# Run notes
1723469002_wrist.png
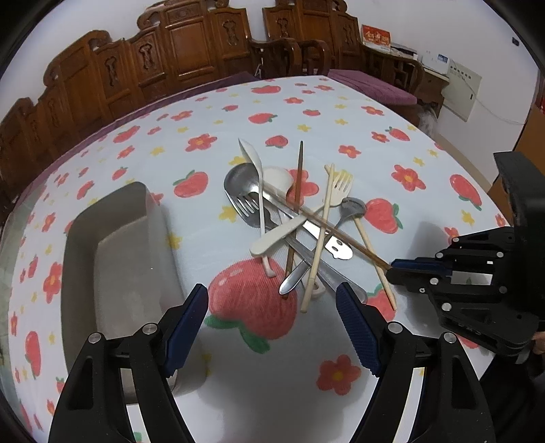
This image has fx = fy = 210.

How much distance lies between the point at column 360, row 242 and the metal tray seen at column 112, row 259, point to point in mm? about 278 mm
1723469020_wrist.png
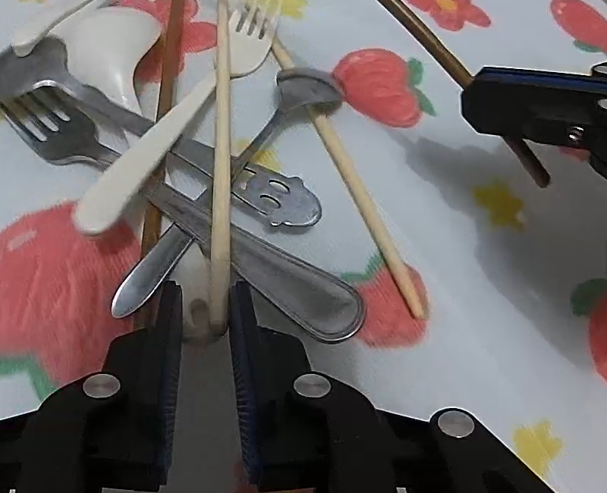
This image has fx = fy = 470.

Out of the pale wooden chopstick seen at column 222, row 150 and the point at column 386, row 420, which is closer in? the point at column 386, row 420
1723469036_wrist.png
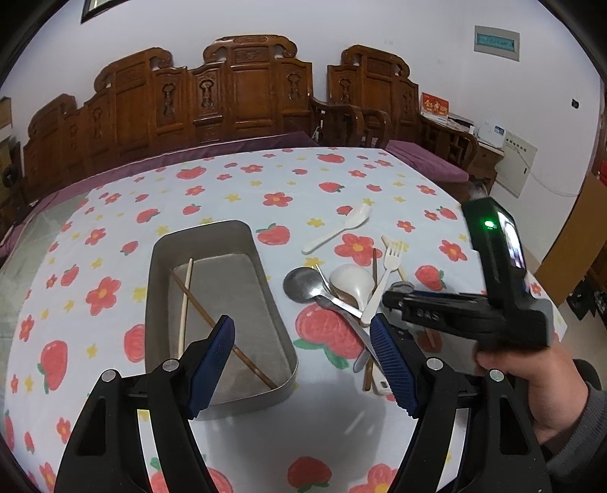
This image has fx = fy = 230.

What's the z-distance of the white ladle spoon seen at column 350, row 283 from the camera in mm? about 263 mm
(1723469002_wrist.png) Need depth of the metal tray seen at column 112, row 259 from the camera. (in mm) about 194 mm
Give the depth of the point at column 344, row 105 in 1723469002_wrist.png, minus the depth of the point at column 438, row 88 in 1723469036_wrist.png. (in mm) -807 mm
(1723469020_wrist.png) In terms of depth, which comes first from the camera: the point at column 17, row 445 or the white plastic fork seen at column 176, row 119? the point at column 17, row 445
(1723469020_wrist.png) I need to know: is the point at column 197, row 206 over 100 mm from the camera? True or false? true
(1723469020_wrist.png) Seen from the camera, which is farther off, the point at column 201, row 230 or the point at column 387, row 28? the point at column 387, row 28
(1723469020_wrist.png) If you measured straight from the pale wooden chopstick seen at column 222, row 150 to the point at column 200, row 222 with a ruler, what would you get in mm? about 31 mm
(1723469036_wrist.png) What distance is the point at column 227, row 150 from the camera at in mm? about 975 mm
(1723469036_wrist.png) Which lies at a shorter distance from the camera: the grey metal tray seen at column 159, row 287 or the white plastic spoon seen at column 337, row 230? the grey metal tray
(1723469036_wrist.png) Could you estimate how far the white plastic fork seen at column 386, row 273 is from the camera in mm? about 293 mm
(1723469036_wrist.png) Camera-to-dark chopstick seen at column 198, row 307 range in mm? about 239 mm
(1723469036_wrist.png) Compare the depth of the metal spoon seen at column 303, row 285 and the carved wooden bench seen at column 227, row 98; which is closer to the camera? the metal spoon
